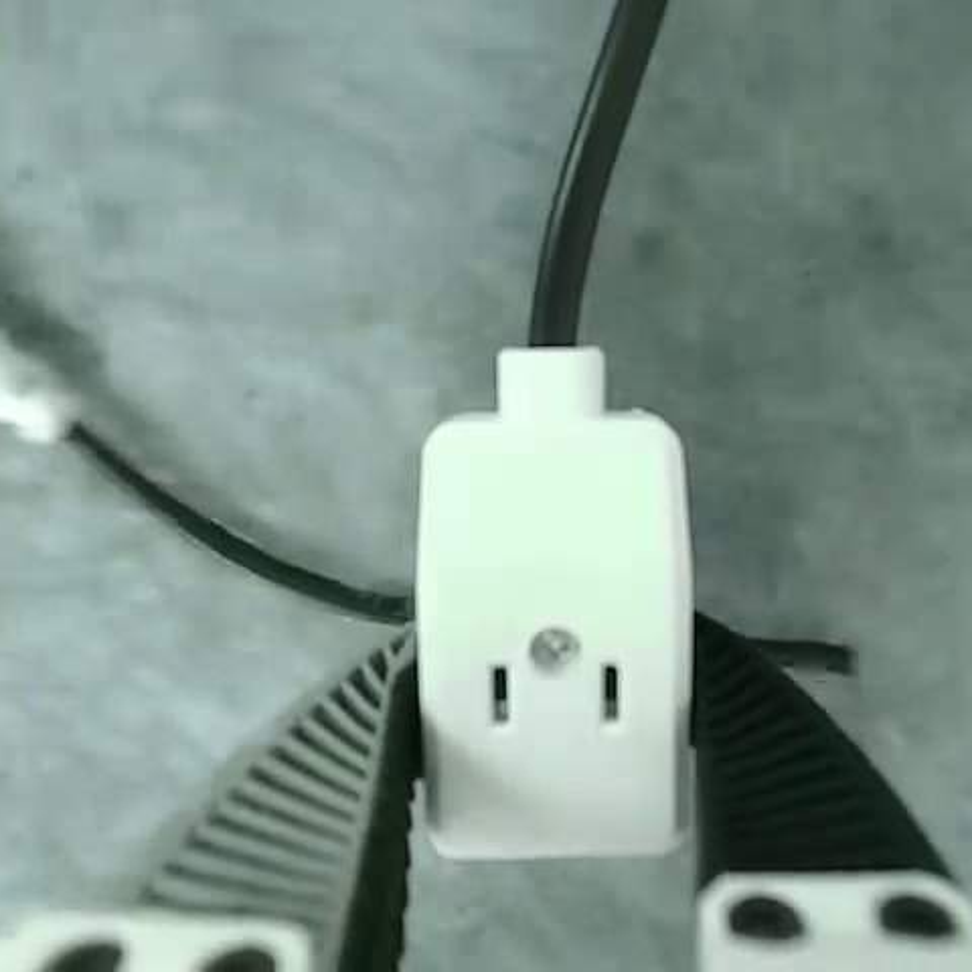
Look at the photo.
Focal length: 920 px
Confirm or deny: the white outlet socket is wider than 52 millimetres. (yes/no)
No.
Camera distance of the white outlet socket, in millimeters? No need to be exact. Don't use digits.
One hundred three millimetres.
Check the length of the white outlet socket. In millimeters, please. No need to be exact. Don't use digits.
Fifty-seven millimetres.
